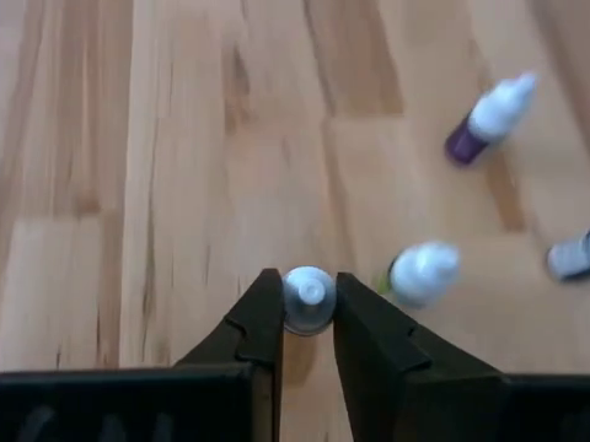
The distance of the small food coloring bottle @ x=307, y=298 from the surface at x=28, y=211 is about 0.13 metres.
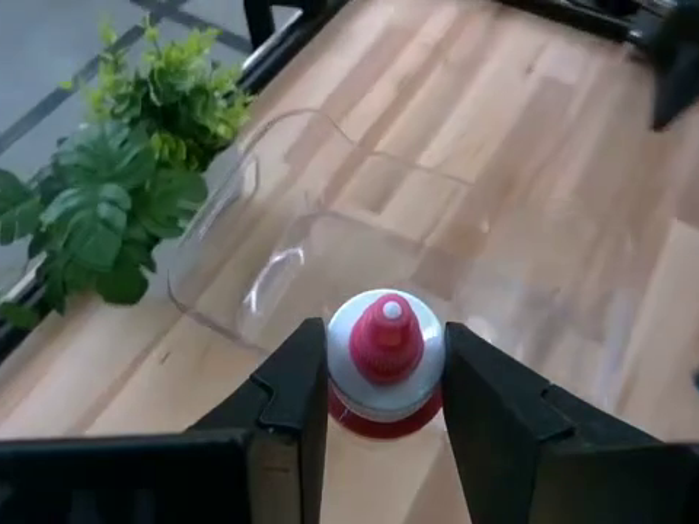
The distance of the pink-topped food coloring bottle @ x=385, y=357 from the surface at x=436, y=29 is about 0.54 metres.
